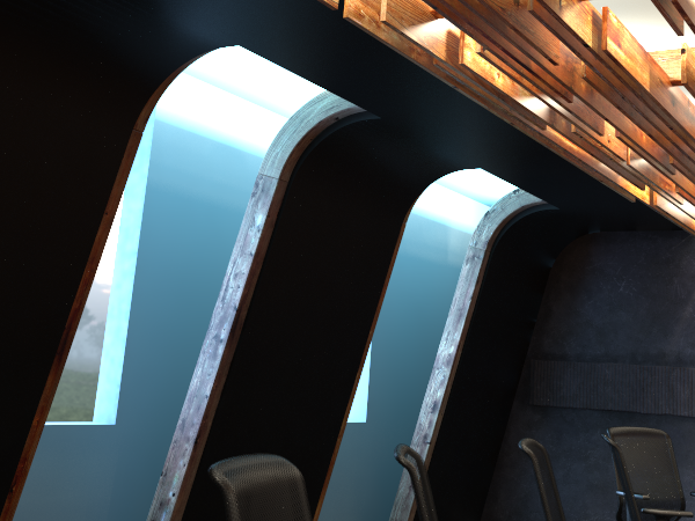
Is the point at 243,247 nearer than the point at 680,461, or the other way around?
the point at 243,247

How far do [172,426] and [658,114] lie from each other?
4.12m

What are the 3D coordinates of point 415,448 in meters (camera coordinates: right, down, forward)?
(0.62, 1.66, 9.46)

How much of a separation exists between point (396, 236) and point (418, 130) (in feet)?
4.89

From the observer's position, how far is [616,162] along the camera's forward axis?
658 centimetres

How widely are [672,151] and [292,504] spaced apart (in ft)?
13.3

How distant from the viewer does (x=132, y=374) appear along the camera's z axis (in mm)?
7171

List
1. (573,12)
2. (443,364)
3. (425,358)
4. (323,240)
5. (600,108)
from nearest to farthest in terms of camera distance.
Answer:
(573,12)
(600,108)
(323,240)
(443,364)
(425,358)

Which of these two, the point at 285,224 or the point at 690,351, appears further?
the point at 690,351

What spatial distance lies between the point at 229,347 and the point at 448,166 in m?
2.17

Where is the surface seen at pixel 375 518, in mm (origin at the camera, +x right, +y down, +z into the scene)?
(278, 2386, 10021)

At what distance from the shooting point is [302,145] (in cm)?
655

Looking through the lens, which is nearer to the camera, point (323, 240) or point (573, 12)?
point (573, 12)

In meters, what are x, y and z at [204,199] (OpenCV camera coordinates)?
(-1.08, -0.46, 7.77)

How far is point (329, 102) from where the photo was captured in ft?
21.1

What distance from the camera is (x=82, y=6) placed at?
4.56m

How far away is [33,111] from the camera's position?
482 centimetres

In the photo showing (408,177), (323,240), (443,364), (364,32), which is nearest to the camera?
(364,32)

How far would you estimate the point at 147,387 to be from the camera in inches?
287

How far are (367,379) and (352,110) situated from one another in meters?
4.08

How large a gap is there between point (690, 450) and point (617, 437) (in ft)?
8.69

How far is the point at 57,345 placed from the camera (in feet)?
17.7

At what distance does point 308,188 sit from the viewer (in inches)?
267
